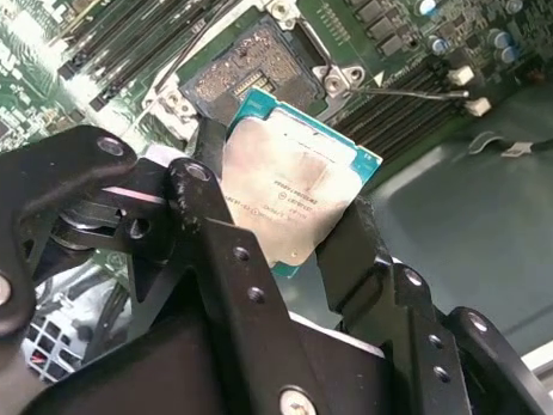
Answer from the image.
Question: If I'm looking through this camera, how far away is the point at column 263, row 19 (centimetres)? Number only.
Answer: 23

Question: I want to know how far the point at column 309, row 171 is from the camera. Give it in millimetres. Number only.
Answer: 143

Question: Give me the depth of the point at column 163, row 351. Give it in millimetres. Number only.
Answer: 71

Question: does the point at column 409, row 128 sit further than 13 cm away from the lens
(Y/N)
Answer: Y

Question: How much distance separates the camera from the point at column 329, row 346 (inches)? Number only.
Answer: 4

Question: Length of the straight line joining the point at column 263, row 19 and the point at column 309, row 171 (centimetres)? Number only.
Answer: 12

